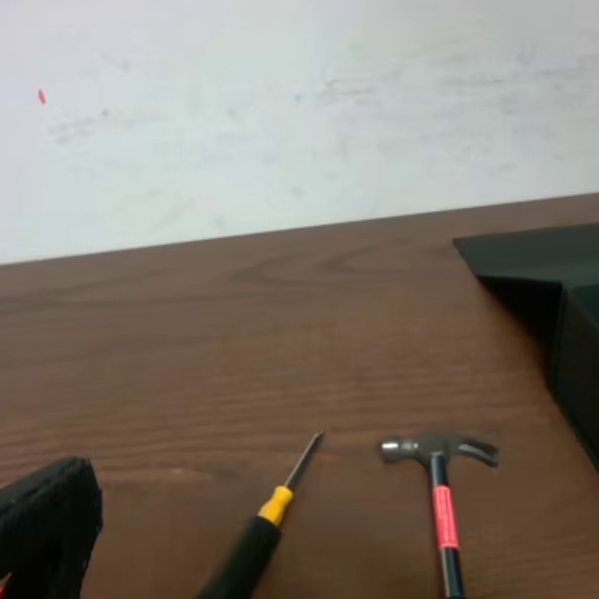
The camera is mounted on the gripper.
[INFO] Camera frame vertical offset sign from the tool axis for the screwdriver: Down
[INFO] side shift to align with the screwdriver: 51mm to the left
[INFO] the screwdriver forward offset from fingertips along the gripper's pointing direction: 111mm
